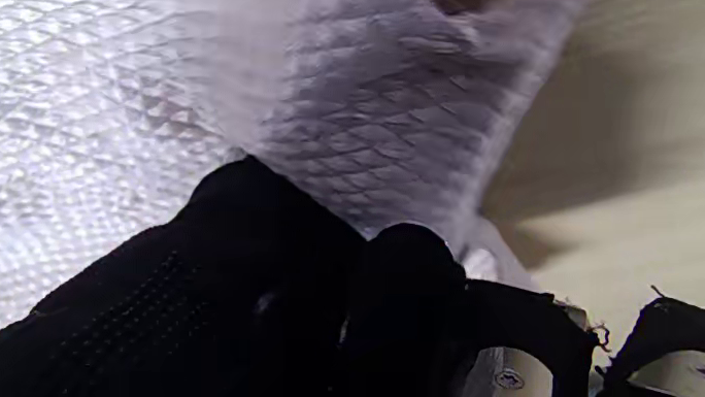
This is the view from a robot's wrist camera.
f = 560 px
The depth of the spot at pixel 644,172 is 13 centimeters.
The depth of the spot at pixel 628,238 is 15 centimeters.
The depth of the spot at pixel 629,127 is 12 centimeters.
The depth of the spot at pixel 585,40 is 10 centimeters.
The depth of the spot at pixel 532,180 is 13 centimeters.
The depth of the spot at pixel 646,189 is 14 centimeters.
